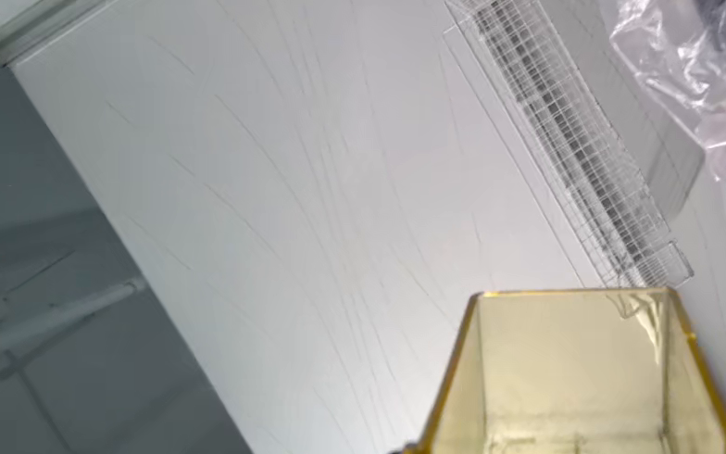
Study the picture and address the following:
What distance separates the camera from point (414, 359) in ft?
2.680

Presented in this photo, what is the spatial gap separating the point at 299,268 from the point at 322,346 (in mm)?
94

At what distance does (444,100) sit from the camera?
75.3 centimetres

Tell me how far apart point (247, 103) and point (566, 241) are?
413mm

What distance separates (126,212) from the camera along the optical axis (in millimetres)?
884

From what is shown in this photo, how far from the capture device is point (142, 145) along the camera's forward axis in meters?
0.864

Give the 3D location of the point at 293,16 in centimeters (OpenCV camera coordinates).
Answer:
(-7.7, -23.6, 78.5)

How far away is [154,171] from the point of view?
2.839ft

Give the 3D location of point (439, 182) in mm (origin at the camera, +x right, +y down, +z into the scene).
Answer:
(95, -51, 772)

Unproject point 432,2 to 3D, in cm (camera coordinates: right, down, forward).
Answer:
(8.1, -24.9, 73.6)

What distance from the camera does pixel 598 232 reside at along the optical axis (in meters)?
0.724

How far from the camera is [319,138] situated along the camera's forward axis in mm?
804

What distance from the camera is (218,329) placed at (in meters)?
0.876

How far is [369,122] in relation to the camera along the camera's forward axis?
0.783 meters

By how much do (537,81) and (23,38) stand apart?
591 millimetres
